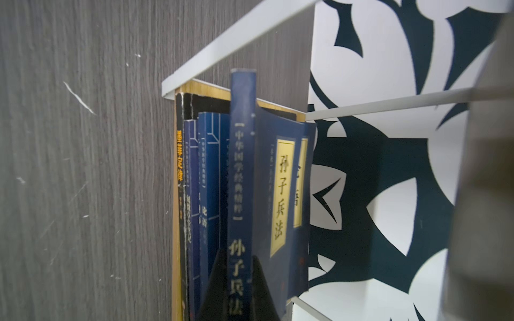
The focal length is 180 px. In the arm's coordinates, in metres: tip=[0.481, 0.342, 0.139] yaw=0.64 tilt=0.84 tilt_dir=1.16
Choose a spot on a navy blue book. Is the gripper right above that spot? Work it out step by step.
Navy blue book: at (213, 122)
Where the gripper would land: (189, 228)
Error right in the picture ≈ 0.007 m
Error up in the picture ≈ 0.073 m
Picture right, in the arm's axes = (cos(yaw), sin(yaw)) = (cos(0.64), sin(0.64)) = (0.802, 0.597)
Picture up, in the arm's axes = (-sin(yaw), cos(yaw)) = (-0.597, 0.802)
Move = error right * picture right + error up * picture up = 0.007 * (0.802, 0.597) + 0.073 * (-0.597, 0.802) = (-0.038, 0.063) m
Goal = tip + move = (0.481, 0.342) + (-0.038, 0.063) = (0.443, 0.405) m
Distance to move = sqrt((-0.038)^2 + 0.063^2) = 0.074 m
Lined up (within 0.02 m)? 0.074 >= 0.02, so no
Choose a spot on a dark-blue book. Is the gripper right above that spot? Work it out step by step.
Dark-blue book: at (272, 132)
Where the gripper would land: (189, 228)
Error right in the picture ≈ 0.043 m
Error up in the picture ≈ 0.068 m
Picture right, in the arm's axes = (cos(yaw), sin(yaw)) = (cos(0.64), sin(0.64)) = (0.802, 0.597)
Picture up, in the arm's axes = (-sin(yaw), cos(yaw)) = (-0.597, 0.802)
Move = error right * picture right + error up * picture up = 0.043 * (0.802, 0.597) + 0.068 * (-0.597, 0.802) = (-0.006, 0.080) m
Goal = tip + move = (0.481, 0.342) + (-0.006, 0.080) = (0.475, 0.422) m
Distance to move = sqrt((-0.006)^2 + 0.080^2) = 0.080 m
Lined up (within 0.02 m)? 0.080 >= 0.02, so no
